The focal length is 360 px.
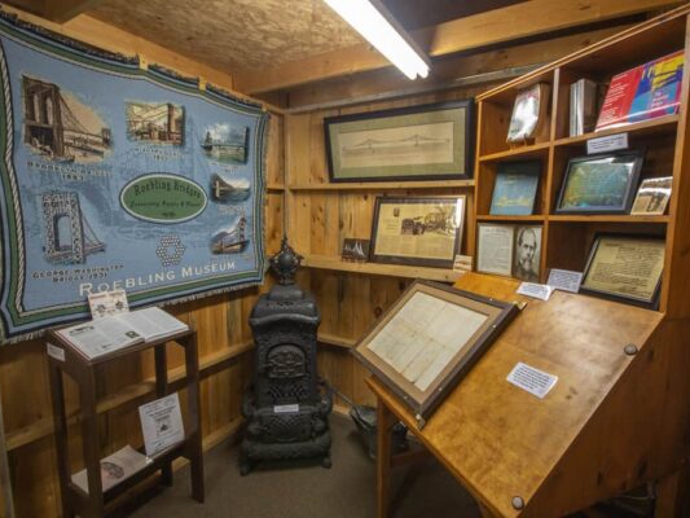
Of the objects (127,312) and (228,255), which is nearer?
(127,312)

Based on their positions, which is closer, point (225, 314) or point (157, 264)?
point (157, 264)

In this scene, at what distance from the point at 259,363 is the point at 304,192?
130 centimetres

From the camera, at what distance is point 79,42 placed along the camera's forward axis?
5.13 feet

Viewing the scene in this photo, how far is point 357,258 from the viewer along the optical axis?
2.48 meters

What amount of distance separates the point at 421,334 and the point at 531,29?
4.65ft

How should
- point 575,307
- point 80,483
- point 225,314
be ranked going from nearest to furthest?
point 575,307 < point 80,483 < point 225,314

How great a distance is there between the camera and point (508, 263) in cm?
165

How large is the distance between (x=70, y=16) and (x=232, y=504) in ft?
7.67

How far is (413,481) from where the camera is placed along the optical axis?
6.74 feet

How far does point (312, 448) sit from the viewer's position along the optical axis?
7.09 ft

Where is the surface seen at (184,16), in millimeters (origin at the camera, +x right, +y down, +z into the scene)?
(-752, -1140, 1734)

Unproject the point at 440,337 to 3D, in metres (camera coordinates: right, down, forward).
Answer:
(0.39, 0.32, 1.45)

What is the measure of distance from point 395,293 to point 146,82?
1.84m

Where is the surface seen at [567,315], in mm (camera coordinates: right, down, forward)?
(770, 195, 1227)

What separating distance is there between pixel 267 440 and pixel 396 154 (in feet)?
6.27

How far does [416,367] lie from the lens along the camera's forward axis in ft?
4.67

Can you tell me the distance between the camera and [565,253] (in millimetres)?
1502

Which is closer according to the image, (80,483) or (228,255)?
(80,483)

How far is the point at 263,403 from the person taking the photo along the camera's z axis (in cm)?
219

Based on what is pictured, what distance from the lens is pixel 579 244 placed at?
1.54m

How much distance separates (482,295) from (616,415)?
625 mm

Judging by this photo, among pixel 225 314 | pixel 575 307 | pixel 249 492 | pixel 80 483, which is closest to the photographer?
pixel 575 307
